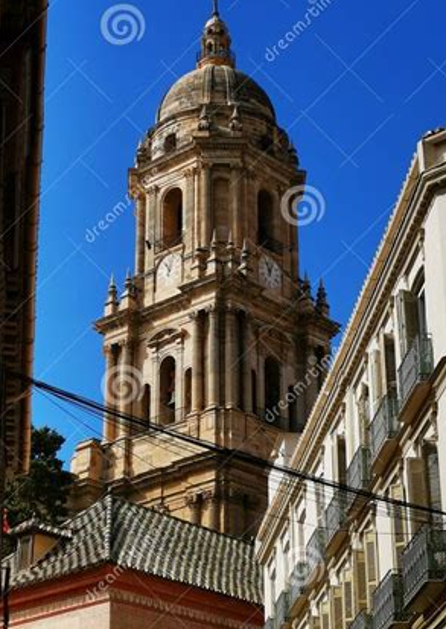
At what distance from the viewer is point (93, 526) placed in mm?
40807

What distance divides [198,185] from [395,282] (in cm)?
3819

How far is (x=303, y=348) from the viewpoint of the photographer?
6166 cm

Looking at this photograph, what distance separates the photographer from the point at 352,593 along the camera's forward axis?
26.3 m

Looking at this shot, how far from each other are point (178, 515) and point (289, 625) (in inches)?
878

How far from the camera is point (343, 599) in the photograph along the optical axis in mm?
27004

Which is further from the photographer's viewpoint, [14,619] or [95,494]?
[95,494]

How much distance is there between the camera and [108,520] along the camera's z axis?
134ft

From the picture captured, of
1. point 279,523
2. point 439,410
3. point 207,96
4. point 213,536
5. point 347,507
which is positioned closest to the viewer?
point 439,410

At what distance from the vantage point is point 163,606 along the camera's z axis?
122ft

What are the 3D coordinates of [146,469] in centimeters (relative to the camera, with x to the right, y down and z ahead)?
(-313, 638, 5738)

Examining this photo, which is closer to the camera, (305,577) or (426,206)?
(426,206)

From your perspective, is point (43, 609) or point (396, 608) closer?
point (396, 608)

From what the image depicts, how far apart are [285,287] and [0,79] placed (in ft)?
156

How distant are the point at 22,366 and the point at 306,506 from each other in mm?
13814

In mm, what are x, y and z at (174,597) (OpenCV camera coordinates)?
(-1311, 7621, 37611)

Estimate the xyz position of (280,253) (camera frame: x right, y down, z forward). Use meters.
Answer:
(2.65, -2.79, 64.01)

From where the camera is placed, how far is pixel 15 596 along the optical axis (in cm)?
3730

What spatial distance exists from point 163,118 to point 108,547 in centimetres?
3313

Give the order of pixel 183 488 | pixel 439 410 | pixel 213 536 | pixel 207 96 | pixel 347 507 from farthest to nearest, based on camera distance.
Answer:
1. pixel 207 96
2. pixel 183 488
3. pixel 213 536
4. pixel 347 507
5. pixel 439 410

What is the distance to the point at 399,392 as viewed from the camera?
931 inches

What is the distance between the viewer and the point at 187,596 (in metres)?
38.1

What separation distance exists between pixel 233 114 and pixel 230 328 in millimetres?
11979
